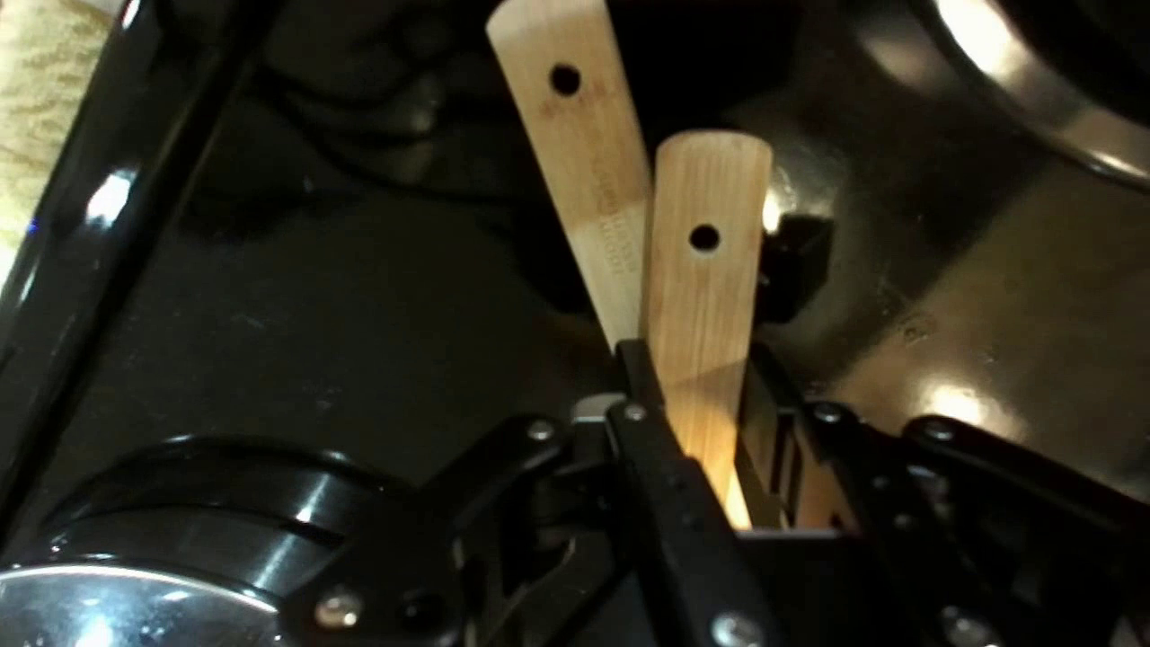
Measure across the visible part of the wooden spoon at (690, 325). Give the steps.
Actual span ≈ 2.6 cm
Edge pixels: (644, 323), (752, 329)
Span in pixels = sqrt((752 - 644)^2 + (329 - 323)^2) = 108 px
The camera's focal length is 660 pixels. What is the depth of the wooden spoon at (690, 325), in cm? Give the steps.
Depth = focal length * actual span / span in pixels = 660 * 2.6 / 108 = 15.9 cm
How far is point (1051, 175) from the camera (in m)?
0.166
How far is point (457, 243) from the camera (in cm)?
17.8
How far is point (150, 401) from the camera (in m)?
0.199
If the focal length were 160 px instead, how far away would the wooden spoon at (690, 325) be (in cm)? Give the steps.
Depth = focal length * actual span / span in pixels = 160 * 2.6 / 108 = 3.9 cm
